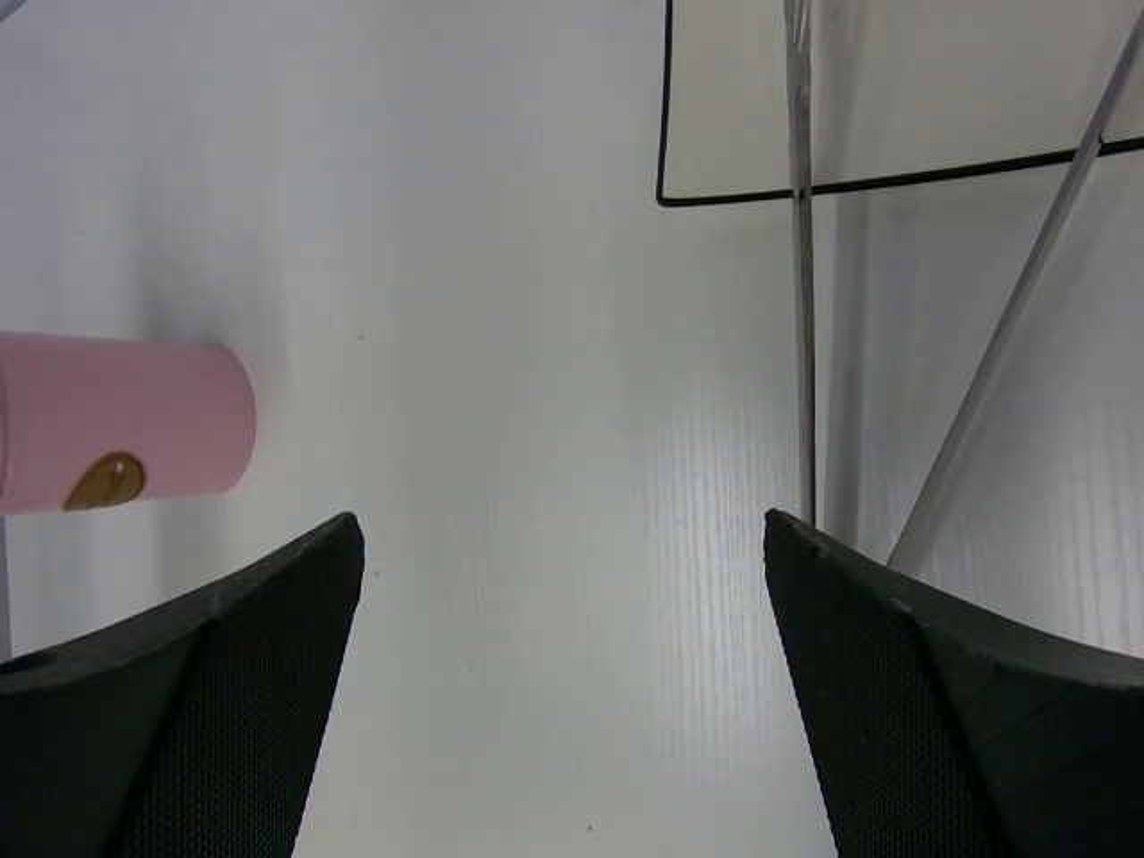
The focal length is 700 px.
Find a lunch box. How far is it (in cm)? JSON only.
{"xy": [117, 447], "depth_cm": 37.4}
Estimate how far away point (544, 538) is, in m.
0.338
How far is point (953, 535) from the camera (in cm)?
24.5
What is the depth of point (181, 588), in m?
0.520
